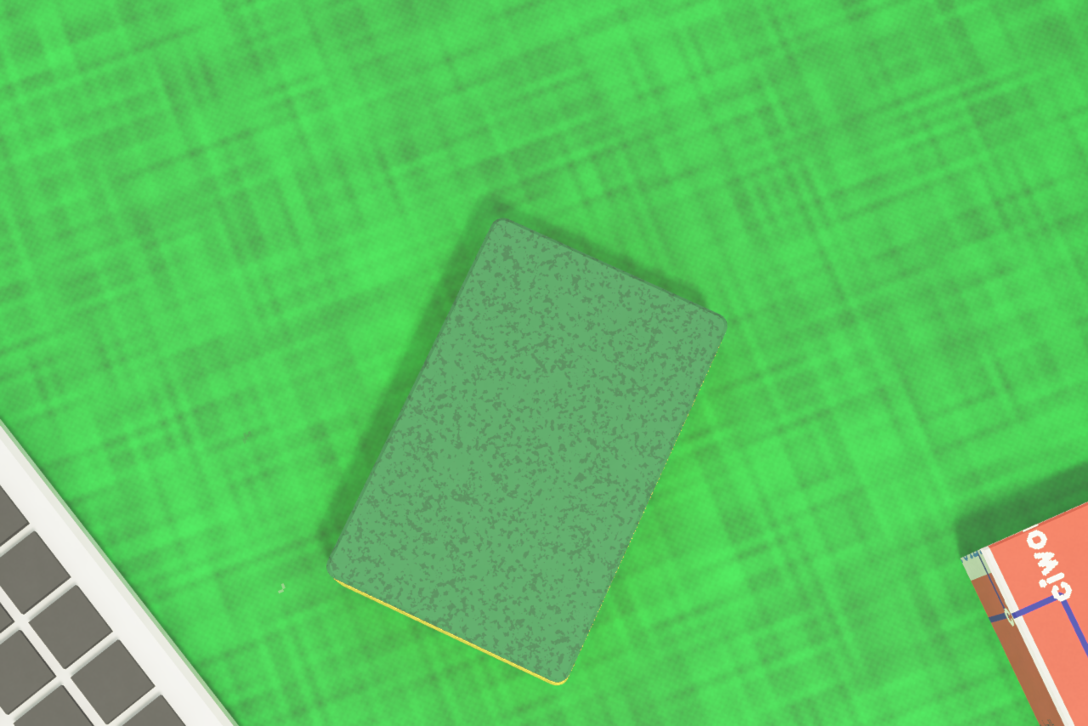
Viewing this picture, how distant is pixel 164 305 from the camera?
0.545m

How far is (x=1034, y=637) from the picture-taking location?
501 mm

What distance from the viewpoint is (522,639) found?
499 millimetres

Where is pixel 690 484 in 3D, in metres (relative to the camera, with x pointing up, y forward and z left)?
(-0.035, 0.535, -0.042)

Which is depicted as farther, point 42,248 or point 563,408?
point 42,248

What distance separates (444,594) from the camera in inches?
19.74

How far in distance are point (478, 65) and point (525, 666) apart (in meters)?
0.180

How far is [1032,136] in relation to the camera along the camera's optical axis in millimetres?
556

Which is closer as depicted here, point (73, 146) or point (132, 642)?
point (132, 642)

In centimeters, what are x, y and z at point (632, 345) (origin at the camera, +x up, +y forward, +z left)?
(0.5, 51.5, -2.4)

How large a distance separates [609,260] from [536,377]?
5.3 centimetres

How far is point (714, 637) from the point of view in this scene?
20.73 inches

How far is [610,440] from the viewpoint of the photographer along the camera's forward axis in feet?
1.673

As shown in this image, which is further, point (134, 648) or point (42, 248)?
point (42, 248)

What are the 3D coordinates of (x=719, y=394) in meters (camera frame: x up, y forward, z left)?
(-0.009, 0.540, -0.050)

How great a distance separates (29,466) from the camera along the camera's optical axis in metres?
0.523

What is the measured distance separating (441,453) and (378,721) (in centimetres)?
7.8

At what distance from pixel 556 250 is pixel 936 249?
11.4cm

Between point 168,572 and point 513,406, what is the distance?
10.9 centimetres

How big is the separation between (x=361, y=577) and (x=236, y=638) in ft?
0.158

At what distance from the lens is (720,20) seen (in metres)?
0.563
